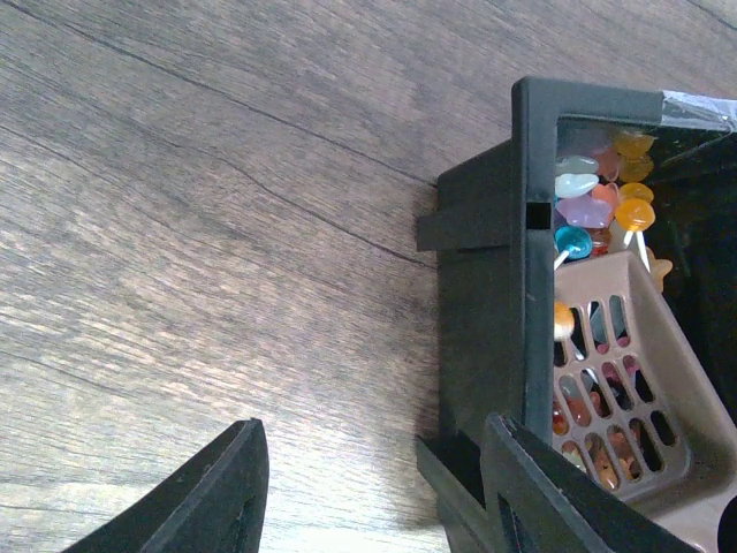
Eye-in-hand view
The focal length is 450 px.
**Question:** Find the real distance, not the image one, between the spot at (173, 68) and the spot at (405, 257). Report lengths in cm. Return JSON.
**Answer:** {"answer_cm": 11.3}

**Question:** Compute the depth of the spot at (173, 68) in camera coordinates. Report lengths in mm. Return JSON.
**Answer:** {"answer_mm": 164}

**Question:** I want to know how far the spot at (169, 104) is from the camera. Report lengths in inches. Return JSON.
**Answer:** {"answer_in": 6.4}

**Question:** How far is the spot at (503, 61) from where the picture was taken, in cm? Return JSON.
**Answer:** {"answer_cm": 19.7}

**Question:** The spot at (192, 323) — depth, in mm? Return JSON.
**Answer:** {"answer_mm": 168}

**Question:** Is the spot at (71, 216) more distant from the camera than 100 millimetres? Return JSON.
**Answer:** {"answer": true}

